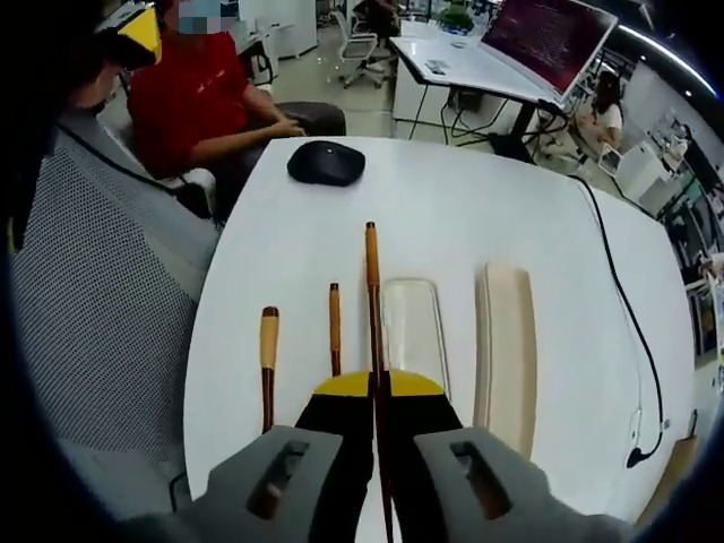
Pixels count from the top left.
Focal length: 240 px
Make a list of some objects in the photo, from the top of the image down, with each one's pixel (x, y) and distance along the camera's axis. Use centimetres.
1. black computer mouse: [317, 162]; 25.6 cm
2. white desk: [440, 213]; 25.7 cm
3. beige plastic case: [411, 317]; 20.1 cm
4. beige plastic case: [507, 353]; 16.8 cm

